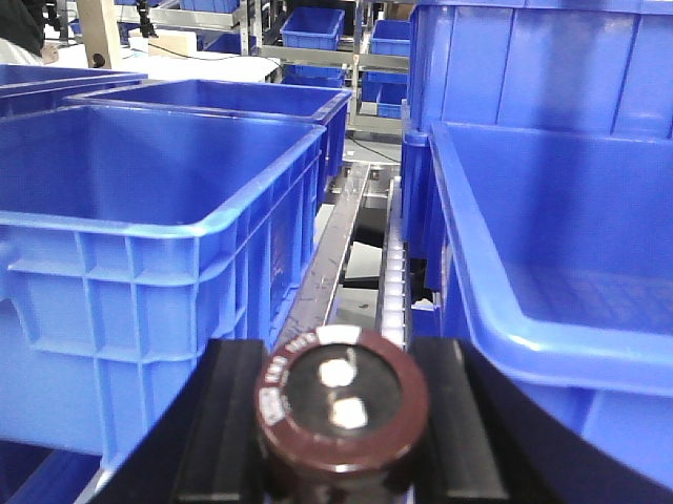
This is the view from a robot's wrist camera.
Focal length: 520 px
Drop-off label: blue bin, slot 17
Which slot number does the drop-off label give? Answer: Slot 17
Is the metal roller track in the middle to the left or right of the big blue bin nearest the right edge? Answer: Left
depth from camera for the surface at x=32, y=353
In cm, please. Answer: About 29.4 cm from the camera.
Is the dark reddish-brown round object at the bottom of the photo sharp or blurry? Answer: Blurry
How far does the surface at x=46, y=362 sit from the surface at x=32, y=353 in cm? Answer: They're about 1.0 cm apart.
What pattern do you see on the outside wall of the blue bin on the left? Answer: It has raised vertical and horizontal ribs that form a grid of rectangular panels.
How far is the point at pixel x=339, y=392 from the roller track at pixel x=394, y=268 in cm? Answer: About 55.5 cm.
